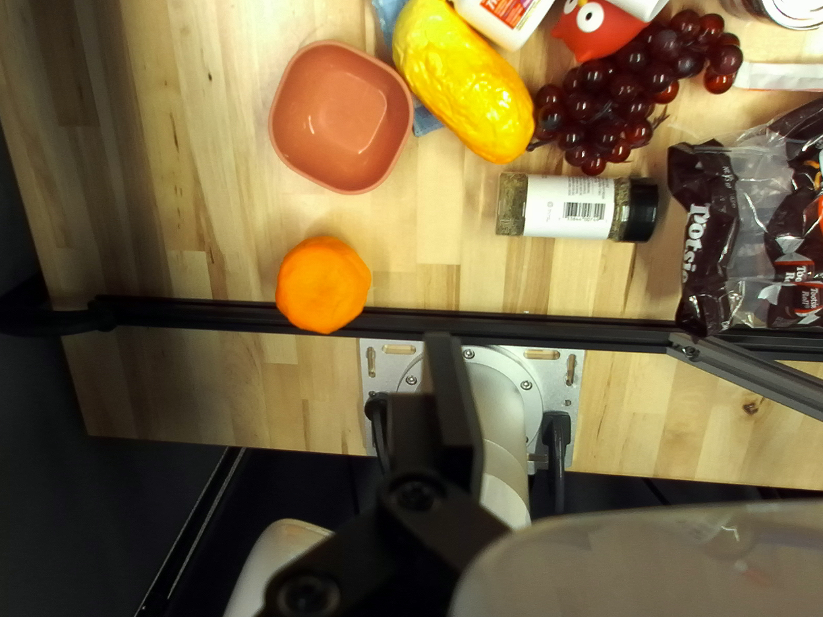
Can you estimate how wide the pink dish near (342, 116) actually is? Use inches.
Roughly 3.7 inches.
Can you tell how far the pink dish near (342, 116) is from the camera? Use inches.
Roughly 19.7 inches from the viewpoint.
